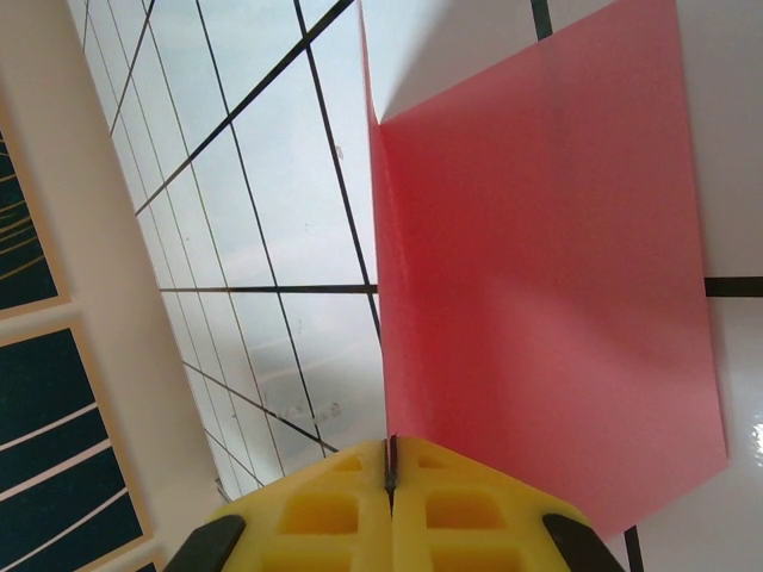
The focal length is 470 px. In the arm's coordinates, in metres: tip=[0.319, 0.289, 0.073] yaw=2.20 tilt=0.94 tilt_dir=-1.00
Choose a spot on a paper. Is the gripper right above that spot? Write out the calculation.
Paper: at (537, 274)
Going straight down, the gripper lands at: (569, 366)
Gap right in the image: about -0.013 m
Gap up in the image: about 0.022 m
Image right, in the arm's axes = (cos(yaw), sin(yaw)) = (cos(2.20), sin(2.20)) = (-0.589, 0.808)
Image up, in the arm's axes = (-sin(yaw), cos(yaw)) = (-0.808, -0.589)
Move = gap right * image right + gap up * image up = -0.013 * (-0.589, 0.808) + 0.022 * (-0.808, -0.589) = (-0.010, -0.023) m
Goal = tip + move = (0.319, 0.289) + (-0.010, -0.023) = (0.309, 0.266) m
Length of the move = sqrt((-0.010)^2 + (-0.023)^2) = 0.025 m
Lined up (within 0.02 m)? 0.025 >= 0.02, so no
